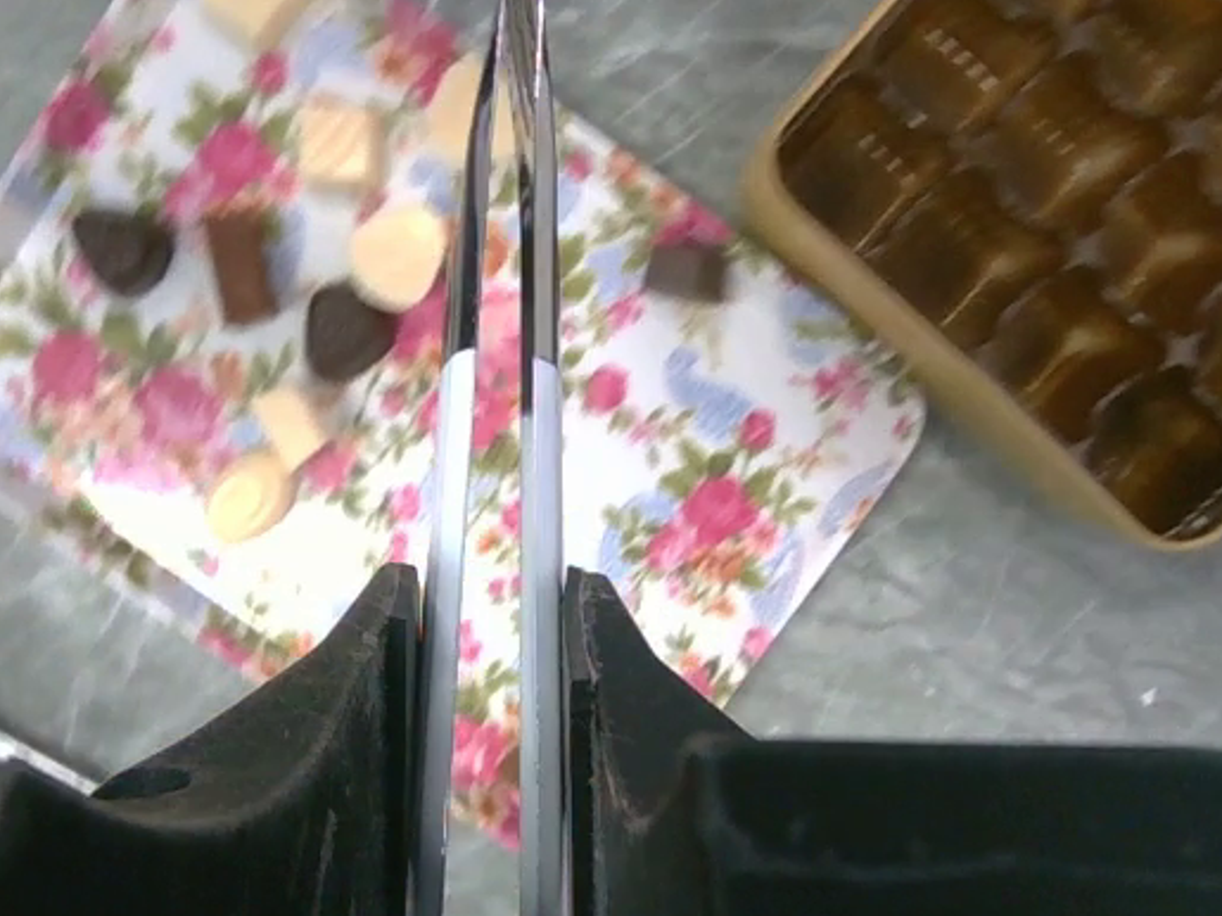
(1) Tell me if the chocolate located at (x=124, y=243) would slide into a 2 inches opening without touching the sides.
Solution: yes
